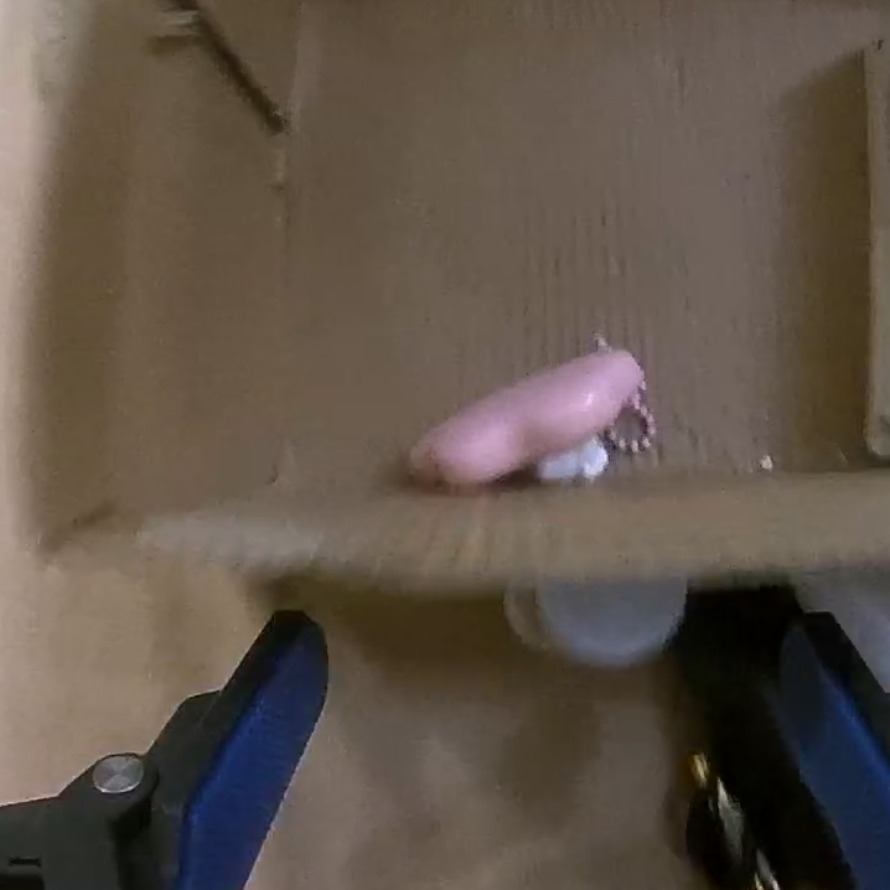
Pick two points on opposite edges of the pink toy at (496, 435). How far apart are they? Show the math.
Real span ≈ 5.5 cm
Edge pixels: (411, 474), (641, 371)
Apparent span = √((641 − 411)² + (474 − 371)²) = 252 px
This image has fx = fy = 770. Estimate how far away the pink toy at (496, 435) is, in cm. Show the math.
Depth = focal length × real span / apparent span = 770 × 5.5 / 252 = 16.8 cm
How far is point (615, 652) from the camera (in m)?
0.127
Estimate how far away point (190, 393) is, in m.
0.128
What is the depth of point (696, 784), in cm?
15.5
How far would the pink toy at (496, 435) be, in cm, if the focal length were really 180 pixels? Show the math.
Depth = focal length × real span / apparent span = 180 × 5.5 / 252 = 3.9 cm
